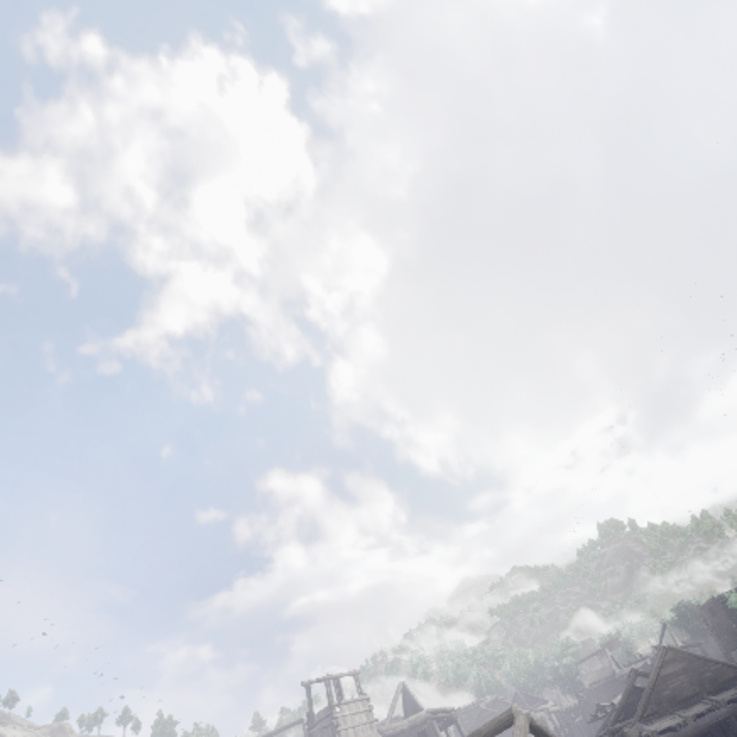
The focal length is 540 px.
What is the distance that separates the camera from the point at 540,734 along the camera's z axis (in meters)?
18.0

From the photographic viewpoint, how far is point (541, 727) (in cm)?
1811

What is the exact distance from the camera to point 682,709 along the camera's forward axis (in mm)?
34861

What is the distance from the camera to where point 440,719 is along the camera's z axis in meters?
50.4

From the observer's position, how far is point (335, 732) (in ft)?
124

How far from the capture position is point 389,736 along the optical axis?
46.2m

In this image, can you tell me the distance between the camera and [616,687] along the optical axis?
75383mm

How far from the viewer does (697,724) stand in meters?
32.6

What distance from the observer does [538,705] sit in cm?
8246
